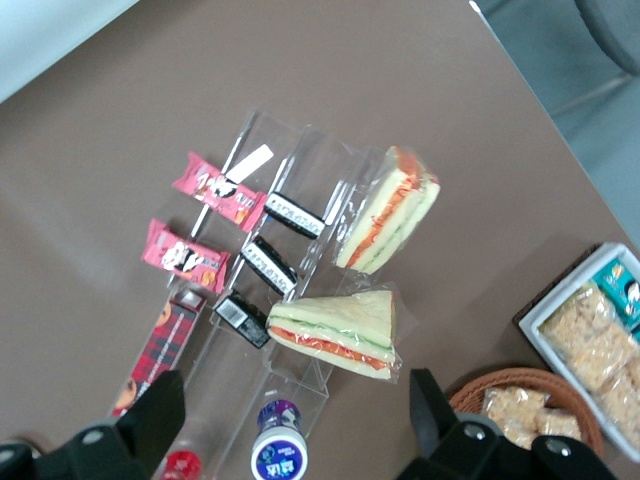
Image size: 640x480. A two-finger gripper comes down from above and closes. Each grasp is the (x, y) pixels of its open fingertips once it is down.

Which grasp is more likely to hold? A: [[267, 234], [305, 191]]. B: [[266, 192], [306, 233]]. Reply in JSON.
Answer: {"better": "A", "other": "finger_hits_object"}

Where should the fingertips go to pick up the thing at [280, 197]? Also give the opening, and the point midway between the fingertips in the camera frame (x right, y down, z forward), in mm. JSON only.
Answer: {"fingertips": [[282, 233], [303, 198]], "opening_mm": 51, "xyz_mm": [-39, -30, 479]}

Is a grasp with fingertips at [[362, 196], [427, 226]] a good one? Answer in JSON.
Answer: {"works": true}

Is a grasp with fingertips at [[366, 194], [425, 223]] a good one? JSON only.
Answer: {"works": true}

